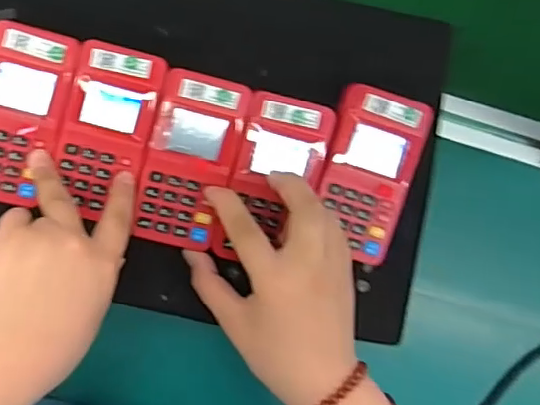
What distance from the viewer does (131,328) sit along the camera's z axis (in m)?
0.470

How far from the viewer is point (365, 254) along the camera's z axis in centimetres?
44.3

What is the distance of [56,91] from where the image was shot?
0.357 meters

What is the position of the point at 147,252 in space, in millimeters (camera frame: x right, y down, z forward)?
(-94, 37, 421)

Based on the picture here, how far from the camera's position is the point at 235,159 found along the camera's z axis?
40.1 centimetres

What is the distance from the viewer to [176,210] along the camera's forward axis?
0.397 meters

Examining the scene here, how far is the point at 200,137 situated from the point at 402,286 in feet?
0.657

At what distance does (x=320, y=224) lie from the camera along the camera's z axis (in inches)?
14.72

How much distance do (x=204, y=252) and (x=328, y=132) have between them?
122 mm

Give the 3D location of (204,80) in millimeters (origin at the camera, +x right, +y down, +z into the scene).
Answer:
(-47, -85, 384)

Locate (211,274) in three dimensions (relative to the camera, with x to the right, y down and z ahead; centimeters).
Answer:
(-4.3, 4.7, 39.7)

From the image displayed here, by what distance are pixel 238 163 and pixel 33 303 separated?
0.571 ft

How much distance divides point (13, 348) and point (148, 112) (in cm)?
17.5

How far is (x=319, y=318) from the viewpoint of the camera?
0.370 metres

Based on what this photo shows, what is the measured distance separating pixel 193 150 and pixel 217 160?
0.019 m

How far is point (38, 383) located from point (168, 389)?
0.201m

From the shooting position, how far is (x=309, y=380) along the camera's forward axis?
0.375 m

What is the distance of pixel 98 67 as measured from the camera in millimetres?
361
